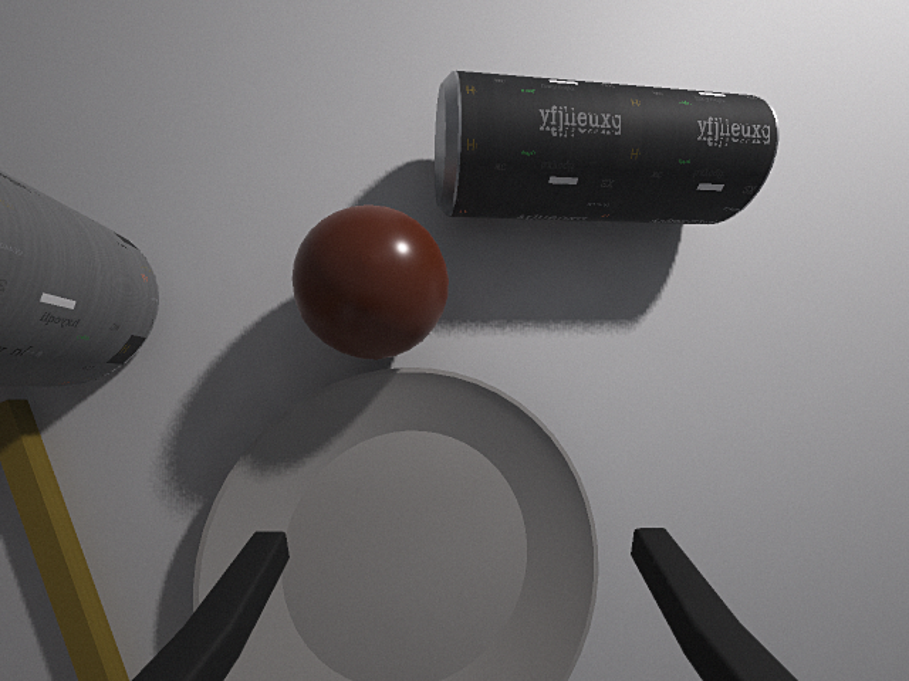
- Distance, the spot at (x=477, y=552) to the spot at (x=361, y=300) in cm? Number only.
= 11.8
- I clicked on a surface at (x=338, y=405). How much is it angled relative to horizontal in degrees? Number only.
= 26
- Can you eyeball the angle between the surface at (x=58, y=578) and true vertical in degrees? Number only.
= 90
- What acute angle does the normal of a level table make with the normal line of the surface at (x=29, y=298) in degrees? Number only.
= 90
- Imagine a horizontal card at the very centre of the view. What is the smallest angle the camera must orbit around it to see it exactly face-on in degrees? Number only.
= 10
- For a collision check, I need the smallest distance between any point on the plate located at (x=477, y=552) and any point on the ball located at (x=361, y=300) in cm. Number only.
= 0.6
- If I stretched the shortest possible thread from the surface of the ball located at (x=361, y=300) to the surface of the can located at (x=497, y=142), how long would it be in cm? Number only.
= 1.6
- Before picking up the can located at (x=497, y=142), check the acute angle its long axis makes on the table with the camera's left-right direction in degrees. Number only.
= 2
